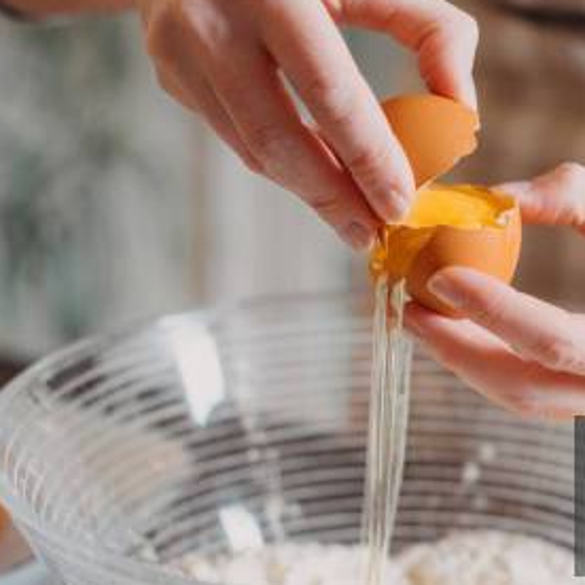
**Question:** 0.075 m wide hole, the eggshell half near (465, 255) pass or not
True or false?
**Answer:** True.

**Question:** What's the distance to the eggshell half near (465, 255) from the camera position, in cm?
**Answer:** 79.2

